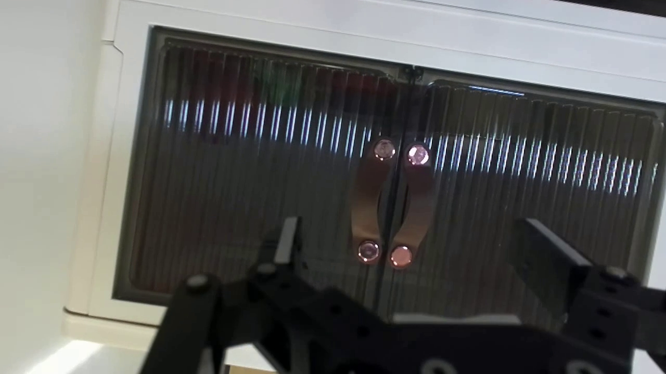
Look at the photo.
What distance is the surface at (444,132) from the camera at (cm)? No need to be exact. -> 28 centimetres
What's the spatial distance between the surface at (110,41) and the surface at (362,241) (cm)? No need to be exact. -> 24 centimetres
Say the depth of the surface at (320,96). I need it in cm. No need to be exact. -> 28 centimetres
camera to the surface at (100,128) distance pls
I need it in cm. No need to be exact. -> 28 centimetres
i need the depth for the surface at (110,41)
I need it in cm. No need to be exact. -> 28 centimetres
Depth estimate for the surface at (362,241), please. I need it in cm. No need to be exact. -> 28 centimetres
depth from camera for the surface at (596,74)
I need it in cm. No need to be exact. -> 27 centimetres
How far does the surface at (128,230) lie from the point of view of this shot (cm)? No need to be exact. -> 29 centimetres
